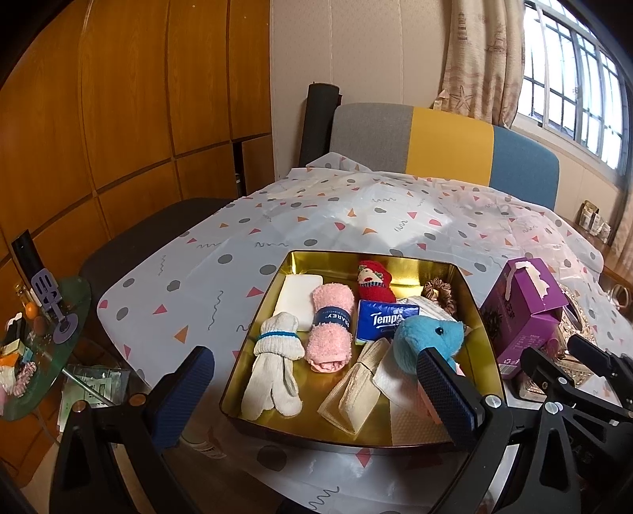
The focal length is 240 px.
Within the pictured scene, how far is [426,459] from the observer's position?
0.569 feet

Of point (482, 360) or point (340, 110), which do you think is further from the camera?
point (340, 110)

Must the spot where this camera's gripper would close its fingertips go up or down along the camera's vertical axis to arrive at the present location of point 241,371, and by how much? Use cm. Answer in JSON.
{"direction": "down", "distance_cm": 6.2}

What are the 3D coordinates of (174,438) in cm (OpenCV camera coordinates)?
(-4.9, 5.7, 6.1)

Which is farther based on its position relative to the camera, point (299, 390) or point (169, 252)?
point (169, 252)

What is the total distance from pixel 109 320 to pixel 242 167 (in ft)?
3.715

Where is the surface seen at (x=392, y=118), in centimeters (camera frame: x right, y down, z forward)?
(34.7, -70.6, 87.7)

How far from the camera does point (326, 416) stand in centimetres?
21.4

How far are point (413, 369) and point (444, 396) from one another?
0.129 metres

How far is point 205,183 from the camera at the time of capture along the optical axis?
1.038 meters

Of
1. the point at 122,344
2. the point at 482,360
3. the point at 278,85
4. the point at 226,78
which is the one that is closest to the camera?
the point at 482,360

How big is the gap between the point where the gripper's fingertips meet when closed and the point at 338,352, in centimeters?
13.0

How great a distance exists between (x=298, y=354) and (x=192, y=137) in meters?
1.078

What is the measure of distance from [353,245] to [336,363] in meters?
0.271

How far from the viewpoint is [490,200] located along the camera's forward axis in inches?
28.10

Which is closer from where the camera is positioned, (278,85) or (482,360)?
(482,360)

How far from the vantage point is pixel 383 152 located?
0.949 metres

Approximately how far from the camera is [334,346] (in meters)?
0.253

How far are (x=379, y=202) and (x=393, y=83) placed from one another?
902 millimetres

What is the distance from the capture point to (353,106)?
37.65 inches

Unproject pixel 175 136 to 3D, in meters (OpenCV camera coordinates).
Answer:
(-0.590, -0.594, 0.780)

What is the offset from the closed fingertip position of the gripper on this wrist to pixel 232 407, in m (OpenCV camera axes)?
(-0.080, 0.092, 0.071)

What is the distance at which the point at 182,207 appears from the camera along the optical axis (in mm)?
757

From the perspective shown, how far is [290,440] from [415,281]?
309 millimetres

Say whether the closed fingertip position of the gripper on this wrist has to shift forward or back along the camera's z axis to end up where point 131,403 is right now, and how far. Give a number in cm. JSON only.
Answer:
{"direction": "back", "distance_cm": 7.3}

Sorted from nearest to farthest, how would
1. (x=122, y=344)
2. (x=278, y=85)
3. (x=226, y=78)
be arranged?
(x=122, y=344) → (x=226, y=78) → (x=278, y=85)

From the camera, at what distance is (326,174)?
918 mm
